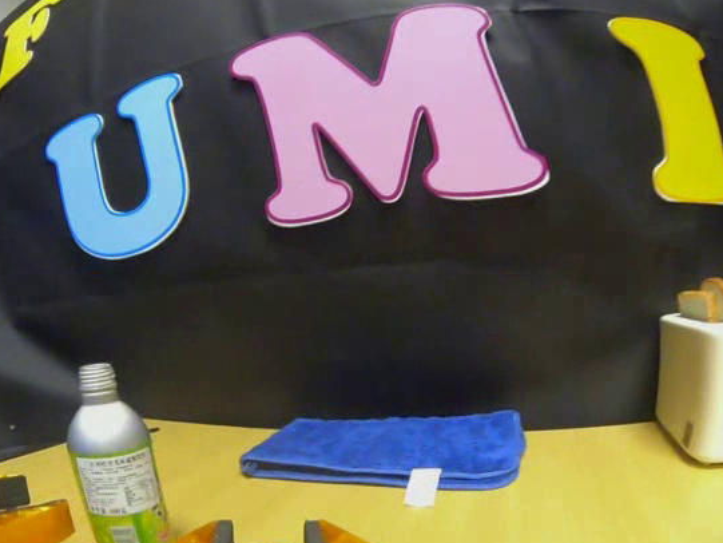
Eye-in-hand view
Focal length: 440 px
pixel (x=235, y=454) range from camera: 574 millimeters.
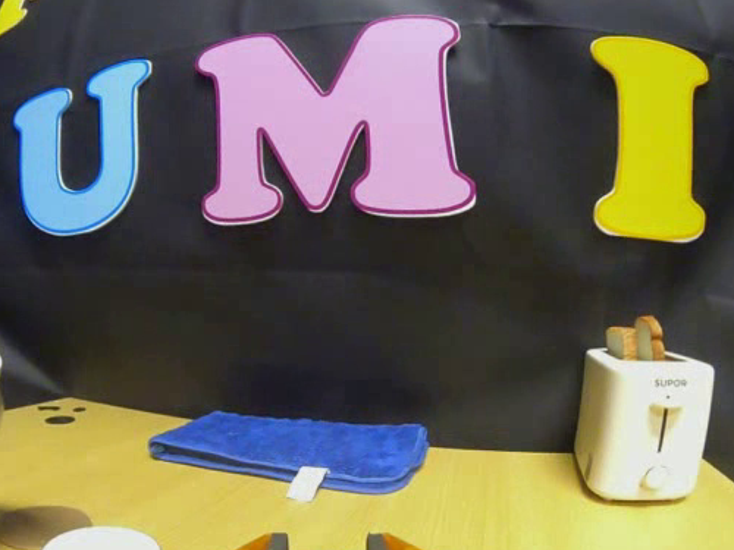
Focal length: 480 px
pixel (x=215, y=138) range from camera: 662 millimeters.
